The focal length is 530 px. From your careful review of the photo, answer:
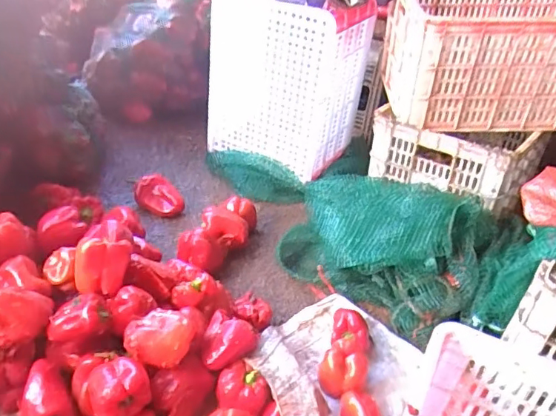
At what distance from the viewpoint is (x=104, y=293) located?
924 mm

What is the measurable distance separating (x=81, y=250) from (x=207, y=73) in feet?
3.115

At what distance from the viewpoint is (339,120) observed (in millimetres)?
1545

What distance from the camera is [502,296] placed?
1.012 metres

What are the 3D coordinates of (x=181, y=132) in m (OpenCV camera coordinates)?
(-0.313, -0.246, 1.728)

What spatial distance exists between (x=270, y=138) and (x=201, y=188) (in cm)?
24.1

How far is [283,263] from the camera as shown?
1.233 m

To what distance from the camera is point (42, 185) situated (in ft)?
4.186

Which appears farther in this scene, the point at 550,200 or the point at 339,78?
the point at 339,78

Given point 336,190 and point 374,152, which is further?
point 374,152

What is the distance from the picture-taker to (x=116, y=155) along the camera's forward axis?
1.524 meters

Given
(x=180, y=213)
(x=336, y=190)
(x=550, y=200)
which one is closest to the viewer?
(x=550, y=200)

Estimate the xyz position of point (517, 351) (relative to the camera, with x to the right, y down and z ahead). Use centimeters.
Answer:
(32.1, 19.3, 70.8)

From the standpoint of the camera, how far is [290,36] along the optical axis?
51.74 inches

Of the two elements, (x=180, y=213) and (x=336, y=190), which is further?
(x=180, y=213)

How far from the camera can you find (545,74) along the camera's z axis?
47.71 inches

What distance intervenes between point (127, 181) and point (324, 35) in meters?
0.629

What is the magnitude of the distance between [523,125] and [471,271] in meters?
0.438

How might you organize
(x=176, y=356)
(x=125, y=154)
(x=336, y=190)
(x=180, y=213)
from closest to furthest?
1. (x=176, y=356)
2. (x=336, y=190)
3. (x=180, y=213)
4. (x=125, y=154)

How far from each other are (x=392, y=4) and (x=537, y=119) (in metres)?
0.464

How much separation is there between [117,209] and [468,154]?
0.813 metres

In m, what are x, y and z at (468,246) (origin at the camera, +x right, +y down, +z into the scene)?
(0.415, 0.083, 1.156)

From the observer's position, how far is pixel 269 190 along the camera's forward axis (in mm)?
1469
